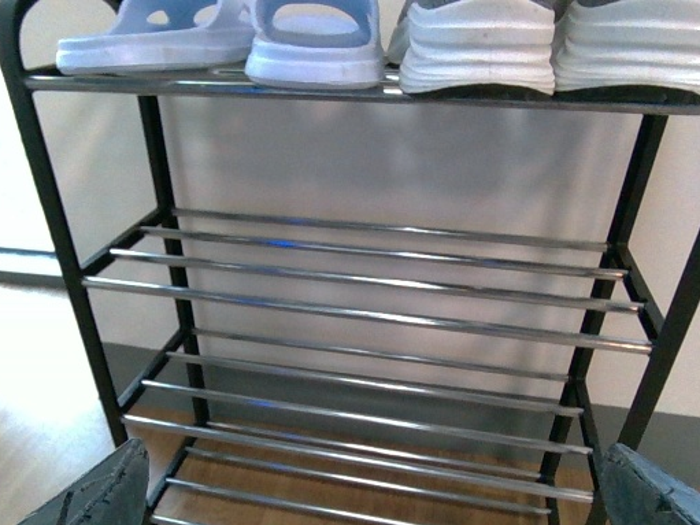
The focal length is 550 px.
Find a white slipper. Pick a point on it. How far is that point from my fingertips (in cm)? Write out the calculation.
Where the fingertips would meet: pixel (373, 458), depth ≈ 10.0 cm
White slipper: pixel (310, 48), depth ≈ 34.6 cm
Forward = object depth - fingertip depth = 34.6 - 10.0 = 24.6 cm
Right of the fingertips ≈ -2.1 cm
Down from the fingertips ≈ -20.5 cm
Straight-line distance = √(forward² + right² + down²) = √(24.6² + (-2.1)² + (-20.5)²) = 32.1 cm
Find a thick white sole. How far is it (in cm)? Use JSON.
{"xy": [626, 41], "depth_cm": 29.3}
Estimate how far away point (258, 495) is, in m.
0.75
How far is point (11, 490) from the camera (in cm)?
77.3
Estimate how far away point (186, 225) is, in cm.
67.3
